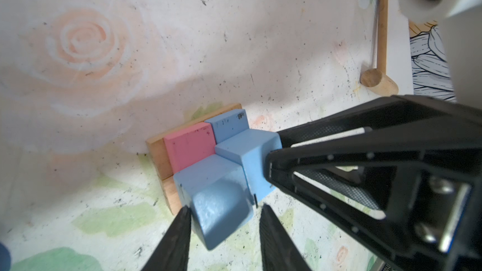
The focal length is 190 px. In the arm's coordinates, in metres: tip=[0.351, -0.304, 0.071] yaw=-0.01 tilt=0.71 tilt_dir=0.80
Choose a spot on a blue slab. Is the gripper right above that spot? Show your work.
Blue slab: pixel (212, 187)
Where the gripper would land: (225, 219)
Offset right in the picture ≈ -0.008 m
Offset up in the picture ≈ 0.017 m
Picture right, in the arm's axes = (cos(yaw), sin(yaw)) = (cos(-0.01), sin(-0.01)) = (1.000, -0.010)
Picture up, in the arm's axes = (-sin(yaw), cos(yaw)) = (0.010, 1.000)
Move = offset right × picture right + offset up × picture up = -0.008 × (1.000, -0.010) + 0.017 × (0.010, 1.000) = (-0.008, 0.017) m
Target = tip + move = (0.351, -0.304) + (-0.008, 0.017) = (0.343, -0.287) m
Length of the move = √((-0.008)² + 0.017²) = 0.019 m
Lined up (within 0.02 m)? 0.019 < 0.02, so yes
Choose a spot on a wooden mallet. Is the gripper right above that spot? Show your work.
Wooden mallet: pixel (375, 80)
Where the gripper would land: (225, 219)
Offset right in the picture ≈ 0.275 m
Offset up in the picture ≈ 0.096 m
Picture right, in the arm's axes = (cos(yaw), sin(yaw)) = (cos(-0.01), sin(-0.01)) = (1.000, -0.010)
Picture up, in the arm's axes = (-sin(yaw), cos(yaw)) = (0.010, 1.000)
Move = offset right × picture right + offset up × picture up = 0.275 × (1.000, -0.010) + 0.096 × (0.010, 1.000) = (0.276, 0.093) m
Target = tip + move = (0.351, -0.304) + (0.276, 0.093) = (0.627, -0.211) m
Length of the move = √(0.276² + 0.093²) = 0.291 m
Lined up (within 0.02 m)? 0.291 ≥ 0.02, so no
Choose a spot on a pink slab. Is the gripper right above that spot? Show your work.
Pink slab: pixel (189, 144)
Where the gripper would land: (225, 219)
Offset right in the picture ≈ -0.008 m
Offset up in the picture ≈ 0.033 m
Picture right, in the arm's axes = (cos(yaw), sin(yaw)) = (cos(-0.01), sin(-0.01)) = (1.000, -0.010)
Picture up, in the arm's axes = (-sin(yaw), cos(yaw)) = (0.010, 1.000)
Move = offset right × picture right + offset up × picture up = -0.008 × (1.000, -0.010) + 0.033 × (0.010, 1.000) = (-0.008, 0.033) m
Target = tip + move = (0.351, -0.304) + (-0.008, 0.033) = (0.343, -0.271) m
Length of the move = √((-0.008)² + 0.033²) = 0.034 m
Lined up (within 0.02 m)? 0.034 ≥ 0.02, so no
